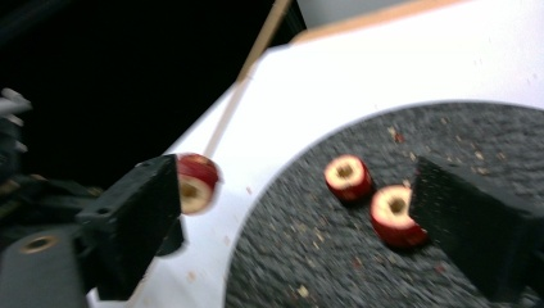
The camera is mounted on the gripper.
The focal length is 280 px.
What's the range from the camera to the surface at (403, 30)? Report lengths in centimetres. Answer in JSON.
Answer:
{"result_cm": 33.7}
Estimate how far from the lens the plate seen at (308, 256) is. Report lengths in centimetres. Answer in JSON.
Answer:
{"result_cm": 17.5}
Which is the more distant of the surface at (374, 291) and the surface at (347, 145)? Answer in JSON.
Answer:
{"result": "surface at (347, 145)"}
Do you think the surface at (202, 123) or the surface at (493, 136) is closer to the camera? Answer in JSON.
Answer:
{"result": "surface at (493, 136)"}
